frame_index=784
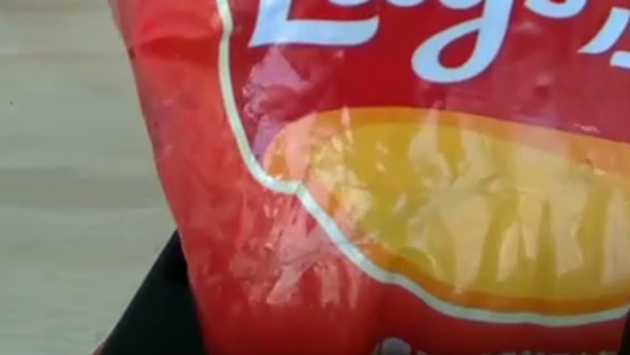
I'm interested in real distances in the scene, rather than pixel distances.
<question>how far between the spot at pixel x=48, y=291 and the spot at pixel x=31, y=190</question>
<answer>around 86 millimetres</answer>
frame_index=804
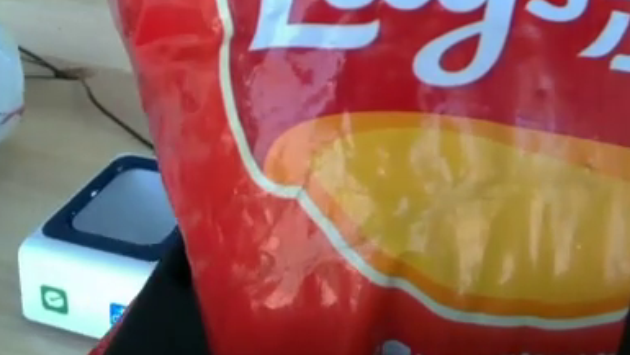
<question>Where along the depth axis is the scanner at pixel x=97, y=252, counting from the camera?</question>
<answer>around 309 millimetres</answer>
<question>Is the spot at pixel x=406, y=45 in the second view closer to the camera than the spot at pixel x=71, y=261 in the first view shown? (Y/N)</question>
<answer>Y</answer>
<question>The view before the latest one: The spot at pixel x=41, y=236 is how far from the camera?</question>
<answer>around 319 millimetres</answer>
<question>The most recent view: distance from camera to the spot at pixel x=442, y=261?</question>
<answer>around 64 millimetres</answer>
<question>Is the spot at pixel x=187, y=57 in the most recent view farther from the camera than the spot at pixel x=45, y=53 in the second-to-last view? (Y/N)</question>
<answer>N</answer>
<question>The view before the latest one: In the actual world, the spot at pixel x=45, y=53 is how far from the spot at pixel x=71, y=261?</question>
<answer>around 239 millimetres</answer>
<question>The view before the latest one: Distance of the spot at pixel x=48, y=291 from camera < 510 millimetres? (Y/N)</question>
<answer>Y</answer>
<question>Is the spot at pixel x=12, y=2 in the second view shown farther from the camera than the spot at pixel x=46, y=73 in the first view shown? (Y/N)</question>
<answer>Y</answer>
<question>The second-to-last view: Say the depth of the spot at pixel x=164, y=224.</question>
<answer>around 311 millimetres</answer>
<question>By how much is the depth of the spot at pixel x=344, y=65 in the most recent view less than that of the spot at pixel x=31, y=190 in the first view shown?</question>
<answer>288 millimetres</answer>
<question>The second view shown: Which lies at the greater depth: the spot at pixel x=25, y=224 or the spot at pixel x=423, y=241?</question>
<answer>the spot at pixel x=25, y=224</answer>
